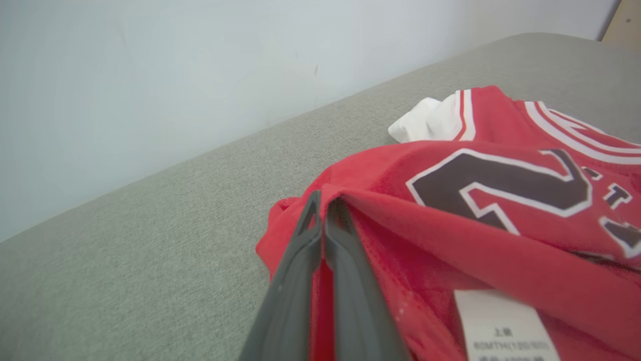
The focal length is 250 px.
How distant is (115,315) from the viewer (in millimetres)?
158

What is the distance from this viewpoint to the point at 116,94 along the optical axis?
0.351 metres

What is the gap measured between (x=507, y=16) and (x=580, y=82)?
0.465 m

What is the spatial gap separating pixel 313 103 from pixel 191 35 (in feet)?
0.780

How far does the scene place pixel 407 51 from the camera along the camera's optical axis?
535 millimetres

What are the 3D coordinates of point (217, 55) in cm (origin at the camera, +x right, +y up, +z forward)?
(-16.4, 21.7, 38.4)

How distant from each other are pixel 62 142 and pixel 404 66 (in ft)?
2.138

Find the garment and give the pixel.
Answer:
(481,200)

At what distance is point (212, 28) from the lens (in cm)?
36.1

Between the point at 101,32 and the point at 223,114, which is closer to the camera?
the point at 101,32

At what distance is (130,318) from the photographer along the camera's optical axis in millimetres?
155

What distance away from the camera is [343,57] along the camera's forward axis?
1.568 feet

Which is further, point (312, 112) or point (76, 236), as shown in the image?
point (312, 112)

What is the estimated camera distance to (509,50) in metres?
0.412

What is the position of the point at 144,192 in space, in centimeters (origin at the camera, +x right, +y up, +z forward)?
(-18.9, -0.1, 25.9)

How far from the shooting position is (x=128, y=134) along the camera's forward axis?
0.387 metres

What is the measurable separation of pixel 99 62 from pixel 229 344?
414 millimetres

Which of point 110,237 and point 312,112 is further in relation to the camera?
point 312,112
